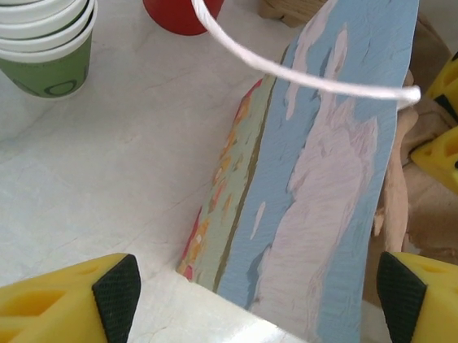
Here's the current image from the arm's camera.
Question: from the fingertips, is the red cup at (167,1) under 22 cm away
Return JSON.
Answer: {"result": false}

